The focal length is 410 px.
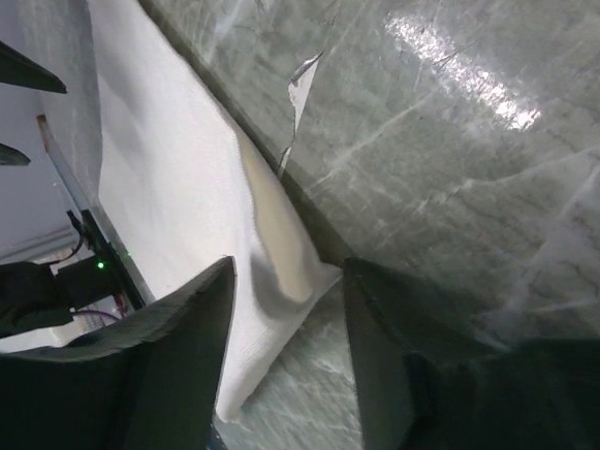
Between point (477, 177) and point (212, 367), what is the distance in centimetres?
8.8

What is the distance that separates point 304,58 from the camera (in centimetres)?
13.1

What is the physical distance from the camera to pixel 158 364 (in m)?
0.074

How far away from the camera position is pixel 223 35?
16.2 centimetres

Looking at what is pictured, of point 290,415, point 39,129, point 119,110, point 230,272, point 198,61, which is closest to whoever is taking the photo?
point 230,272

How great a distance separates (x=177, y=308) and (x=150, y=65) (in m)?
0.177

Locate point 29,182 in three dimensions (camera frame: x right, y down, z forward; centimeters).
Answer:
(-49.5, -7.9, 73.7)

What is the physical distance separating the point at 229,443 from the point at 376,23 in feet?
1.405

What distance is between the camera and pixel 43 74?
25.7 cm

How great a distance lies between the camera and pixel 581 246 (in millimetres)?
86

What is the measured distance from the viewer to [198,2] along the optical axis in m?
0.168

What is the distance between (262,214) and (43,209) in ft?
2.648

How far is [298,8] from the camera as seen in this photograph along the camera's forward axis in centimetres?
12.5

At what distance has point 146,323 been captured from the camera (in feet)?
0.285

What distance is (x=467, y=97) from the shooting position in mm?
94

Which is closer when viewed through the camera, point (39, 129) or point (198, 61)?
point (198, 61)

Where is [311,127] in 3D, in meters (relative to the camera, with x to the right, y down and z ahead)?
(0.004, -0.034, 0.141)

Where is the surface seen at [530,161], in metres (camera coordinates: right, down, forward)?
(0.051, -0.014, 0.088)

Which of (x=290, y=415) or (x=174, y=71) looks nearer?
(x=174, y=71)

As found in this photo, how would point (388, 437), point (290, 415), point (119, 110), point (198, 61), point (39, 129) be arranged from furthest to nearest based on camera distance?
1. point (39, 129)
2. point (119, 110)
3. point (290, 415)
4. point (198, 61)
5. point (388, 437)

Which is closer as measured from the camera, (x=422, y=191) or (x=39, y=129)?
(x=422, y=191)

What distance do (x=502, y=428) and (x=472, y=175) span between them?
73mm

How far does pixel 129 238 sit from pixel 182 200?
0.576ft
